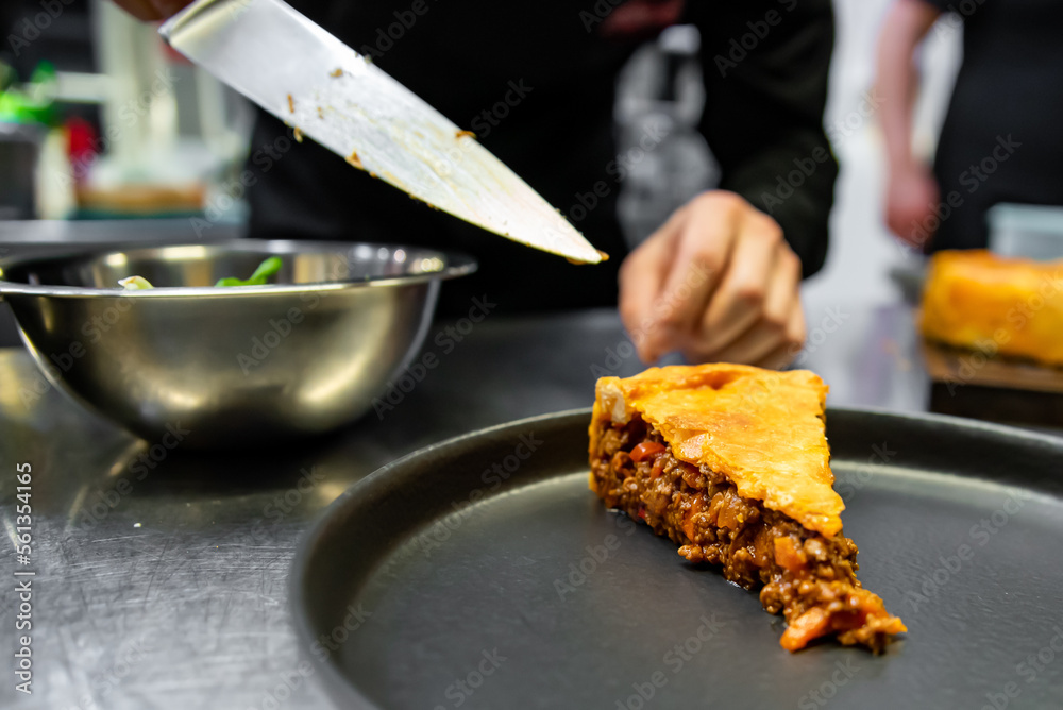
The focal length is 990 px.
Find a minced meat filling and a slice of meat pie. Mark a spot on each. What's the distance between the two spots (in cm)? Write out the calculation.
Minced meat filling: at (734, 533), depth ≈ 26.2 cm
Slice of meat pie: at (739, 487), depth ≈ 25.8 cm
Gap in the image plane ≈ 1.3 cm
Depth gap = 26.2 - 25.8 = 0.4 cm
Total distance = sqrt(gap in the image plane^2 + depth gap^2) = sqrt(1.3^2 + 0.4^2) = 1.4 cm
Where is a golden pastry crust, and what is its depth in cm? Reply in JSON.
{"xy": [740, 432], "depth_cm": 28.0}
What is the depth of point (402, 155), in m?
0.302
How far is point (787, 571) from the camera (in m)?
0.248
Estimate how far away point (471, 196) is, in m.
0.300
